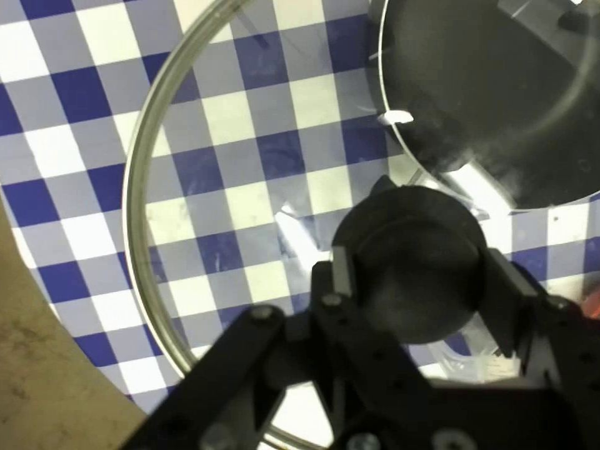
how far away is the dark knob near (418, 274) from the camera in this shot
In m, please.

0.156 metres

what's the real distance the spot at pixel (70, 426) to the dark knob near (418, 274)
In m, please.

1.655 metres

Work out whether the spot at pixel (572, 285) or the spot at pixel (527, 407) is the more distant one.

the spot at pixel (572, 285)

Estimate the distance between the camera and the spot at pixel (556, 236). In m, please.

0.456 metres

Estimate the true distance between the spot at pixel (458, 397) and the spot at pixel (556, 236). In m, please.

0.433 metres

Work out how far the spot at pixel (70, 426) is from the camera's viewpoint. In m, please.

1.488 metres

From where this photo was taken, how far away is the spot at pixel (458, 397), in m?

0.091 metres

